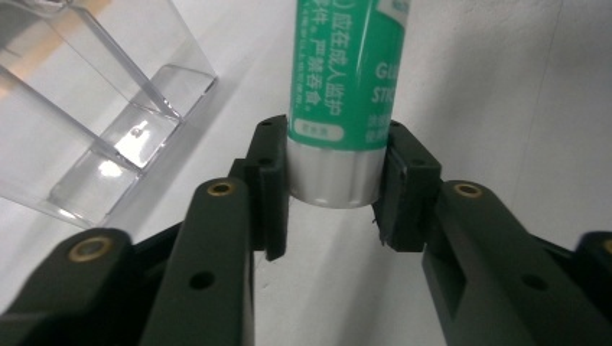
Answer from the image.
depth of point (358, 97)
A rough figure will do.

The range from the camera to point (358, 97) is 8 cm.

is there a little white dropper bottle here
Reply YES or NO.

NO

